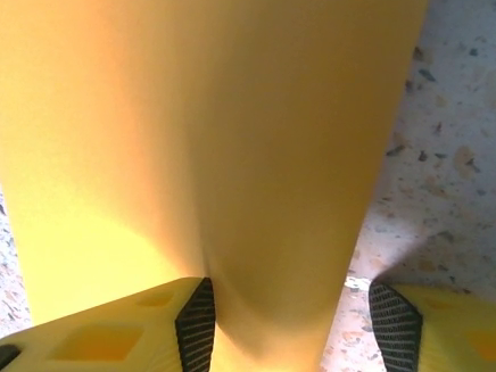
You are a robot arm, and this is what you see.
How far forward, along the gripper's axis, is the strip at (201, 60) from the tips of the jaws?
0.2in
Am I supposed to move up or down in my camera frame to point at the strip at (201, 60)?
up
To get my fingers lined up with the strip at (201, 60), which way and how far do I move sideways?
left 0.7in
